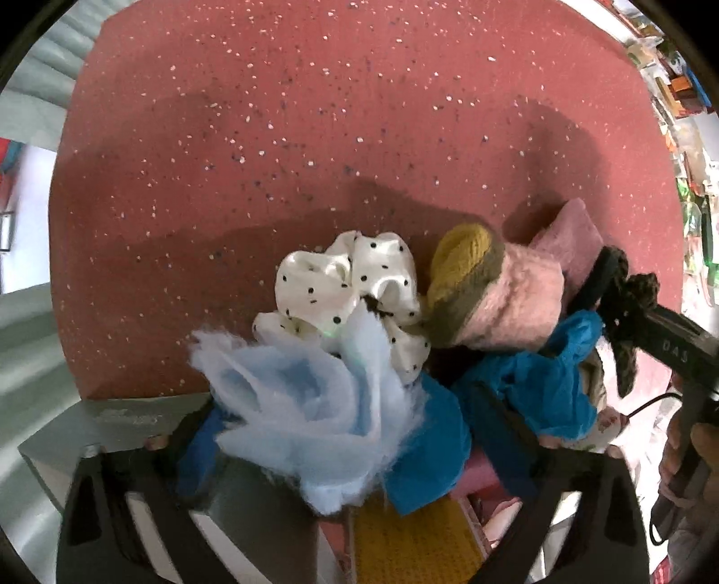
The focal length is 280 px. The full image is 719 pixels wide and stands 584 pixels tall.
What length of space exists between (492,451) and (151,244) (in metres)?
0.20

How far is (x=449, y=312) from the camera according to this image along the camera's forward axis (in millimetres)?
107

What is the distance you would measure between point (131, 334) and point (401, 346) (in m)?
0.17

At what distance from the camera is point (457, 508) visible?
0.12 meters

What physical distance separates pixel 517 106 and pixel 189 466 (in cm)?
26.0

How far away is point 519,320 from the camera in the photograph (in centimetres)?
10.3

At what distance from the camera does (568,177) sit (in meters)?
0.14

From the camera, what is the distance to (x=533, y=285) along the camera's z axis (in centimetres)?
9.9

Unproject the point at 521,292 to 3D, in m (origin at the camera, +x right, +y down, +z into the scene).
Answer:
(0.069, -0.006, 0.099)

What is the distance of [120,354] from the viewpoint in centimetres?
14.4

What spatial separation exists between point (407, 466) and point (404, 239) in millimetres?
112

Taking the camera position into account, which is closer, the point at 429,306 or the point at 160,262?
the point at 429,306

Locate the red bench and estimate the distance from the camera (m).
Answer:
[270, 134], 0.127 m

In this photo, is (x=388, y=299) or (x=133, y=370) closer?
(x=388, y=299)

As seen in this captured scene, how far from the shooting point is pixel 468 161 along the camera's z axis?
5.34 inches

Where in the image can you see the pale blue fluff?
[310,404]

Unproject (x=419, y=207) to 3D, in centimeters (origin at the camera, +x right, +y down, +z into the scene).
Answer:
(3.6, -5.4, 14.0)

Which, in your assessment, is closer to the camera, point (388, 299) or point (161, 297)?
point (388, 299)

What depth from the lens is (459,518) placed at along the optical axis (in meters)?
0.11
